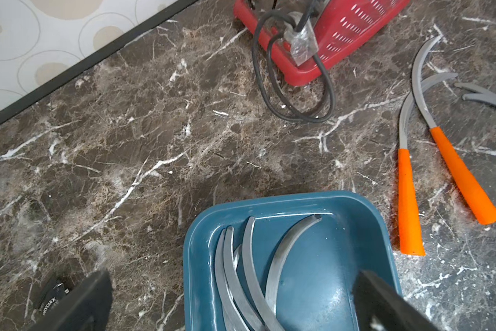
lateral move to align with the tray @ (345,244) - right: 16 cm
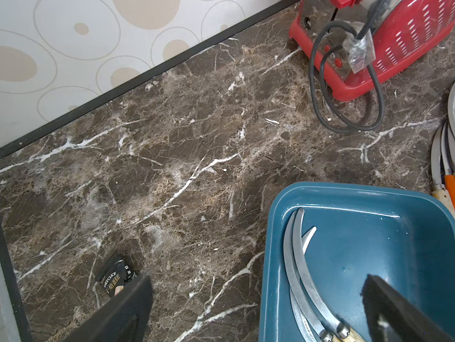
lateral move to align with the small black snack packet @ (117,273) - left: 21 cm
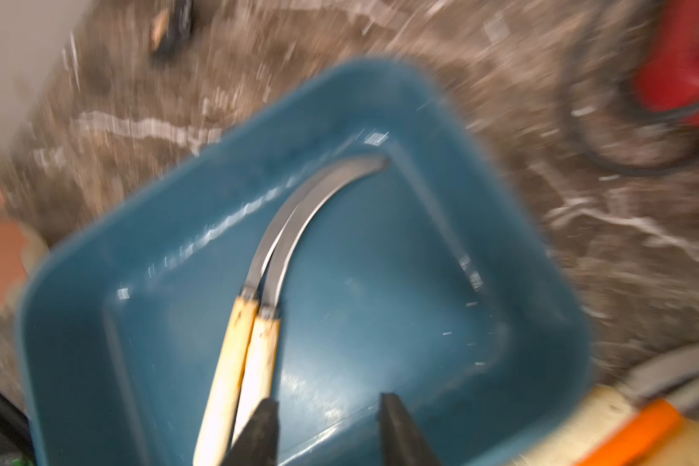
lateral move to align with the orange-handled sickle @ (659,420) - right: 22 cm
